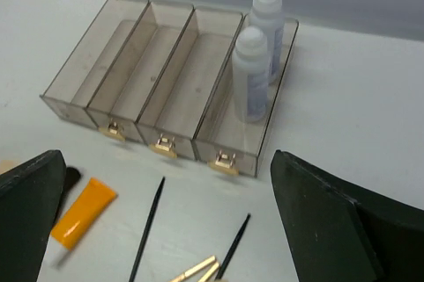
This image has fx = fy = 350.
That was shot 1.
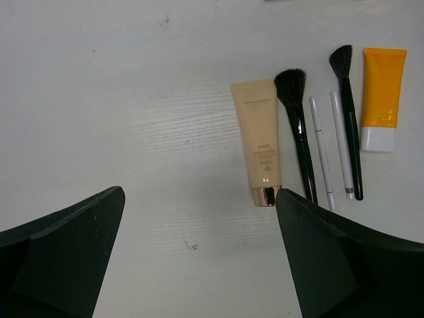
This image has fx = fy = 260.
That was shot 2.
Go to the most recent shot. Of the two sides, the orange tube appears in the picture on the right.
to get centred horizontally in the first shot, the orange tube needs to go right.
